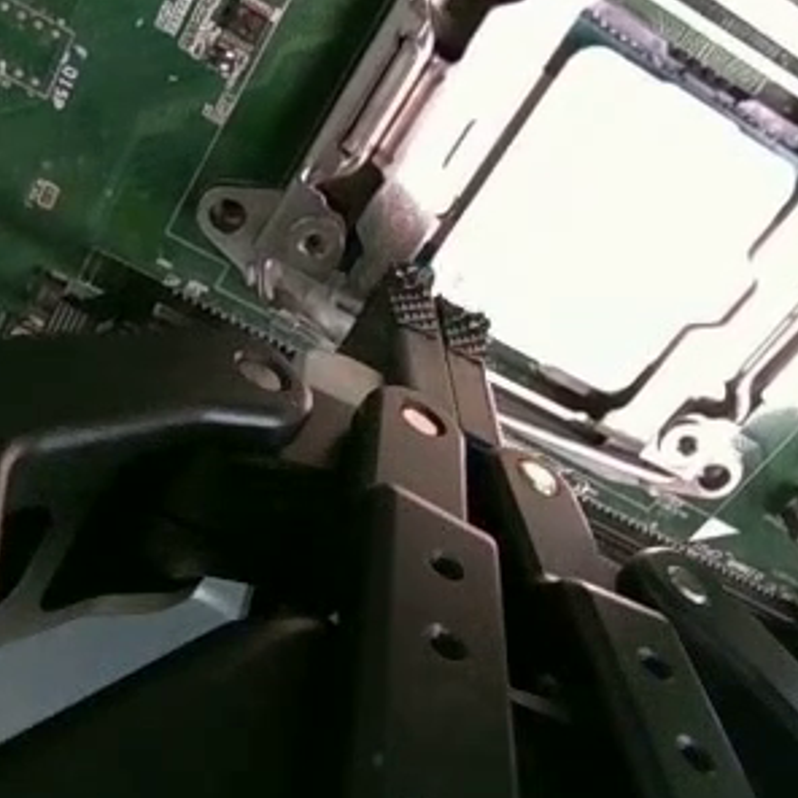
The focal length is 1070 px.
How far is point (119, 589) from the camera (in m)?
0.106
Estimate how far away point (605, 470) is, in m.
0.182
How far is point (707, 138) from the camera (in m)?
0.145
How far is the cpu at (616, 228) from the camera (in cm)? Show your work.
True size ≈ 4.3 cm
Endpoints: (537, 356), (697, 100)
Size in the image = √((697 − 537)² + (356 − 100)²) = 302 px
Depth = focal length × true size ÷ size in the image = 1070 × 4.3 ÷ 302 = 15.2 cm
